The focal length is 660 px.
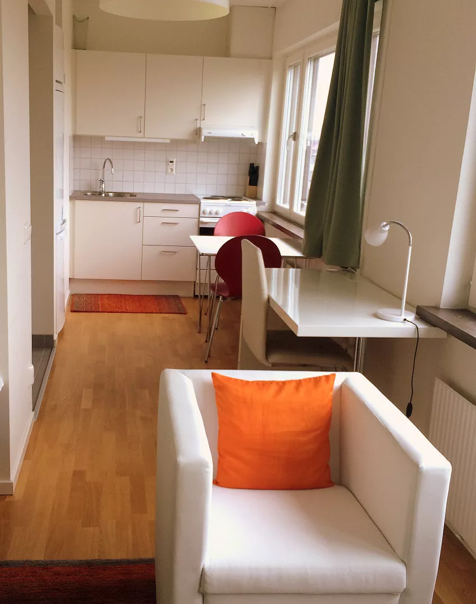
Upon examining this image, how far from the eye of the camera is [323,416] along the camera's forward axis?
2.08 metres

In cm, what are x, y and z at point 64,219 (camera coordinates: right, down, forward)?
(-130, -62, 495)

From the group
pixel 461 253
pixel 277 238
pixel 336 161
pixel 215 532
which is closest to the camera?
pixel 215 532

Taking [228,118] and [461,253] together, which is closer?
[461,253]

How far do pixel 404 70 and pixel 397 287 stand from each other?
1041 millimetres

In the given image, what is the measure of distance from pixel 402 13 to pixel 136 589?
282cm

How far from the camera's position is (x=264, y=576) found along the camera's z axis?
1641 millimetres

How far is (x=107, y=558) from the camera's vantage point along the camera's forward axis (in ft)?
7.54

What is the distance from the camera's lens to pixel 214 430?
2.11 m

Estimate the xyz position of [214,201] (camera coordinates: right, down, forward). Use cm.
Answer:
(-21, -91, 600)

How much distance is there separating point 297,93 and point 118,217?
1.92 meters

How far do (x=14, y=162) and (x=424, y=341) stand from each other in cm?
189

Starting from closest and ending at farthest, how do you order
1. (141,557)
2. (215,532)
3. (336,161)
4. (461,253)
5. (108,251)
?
(215,532) → (141,557) → (461,253) → (336,161) → (108,251)

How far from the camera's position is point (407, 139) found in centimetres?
312

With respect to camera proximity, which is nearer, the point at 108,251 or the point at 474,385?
the point at 474,385

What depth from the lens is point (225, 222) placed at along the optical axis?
5250 millimetres

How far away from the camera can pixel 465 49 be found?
8.55 feet

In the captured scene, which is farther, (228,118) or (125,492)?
(228,118)

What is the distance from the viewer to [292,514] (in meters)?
1.89

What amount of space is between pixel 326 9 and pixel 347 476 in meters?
3.58

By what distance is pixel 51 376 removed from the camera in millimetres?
3982

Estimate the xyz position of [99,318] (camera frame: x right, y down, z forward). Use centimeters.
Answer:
(-113, 13, 534)

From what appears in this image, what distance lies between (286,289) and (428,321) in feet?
2.58
